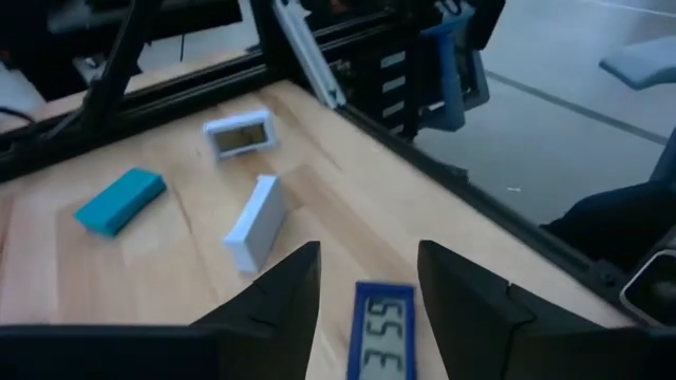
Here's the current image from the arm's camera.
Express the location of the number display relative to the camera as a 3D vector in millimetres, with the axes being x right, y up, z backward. 22, -75, -177
